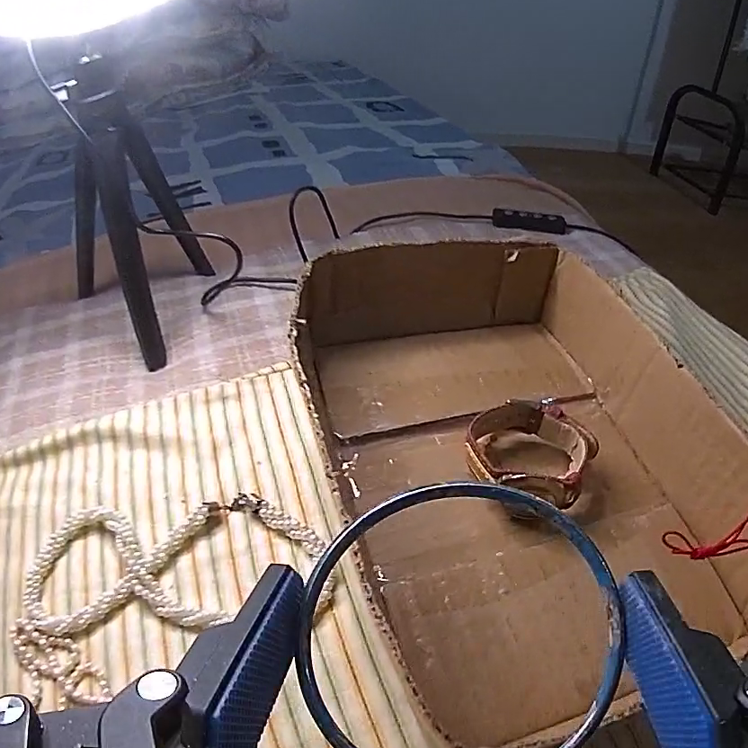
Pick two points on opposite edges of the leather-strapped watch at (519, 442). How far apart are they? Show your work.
True span ≈ 5.9 cm
Opposite edges: (470, 425), (586, 466)
Span in the image = √((586 − 470)² + (466 − 425)²) = 123 px
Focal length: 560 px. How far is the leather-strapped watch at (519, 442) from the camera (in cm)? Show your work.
Distance from the camera = focal length × true span ÷ span in the image = 560 × 5.9 ÷ 123 = 26.9 cm
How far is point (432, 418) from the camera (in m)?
0.29
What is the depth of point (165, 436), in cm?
26.3
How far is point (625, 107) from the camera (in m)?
1.76
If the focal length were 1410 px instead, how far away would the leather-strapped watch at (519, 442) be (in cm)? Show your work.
Distance from the camera = focal length × true span ÷ span in the image = 1410 × 5.9 ÷ 123 = 67.6 cm
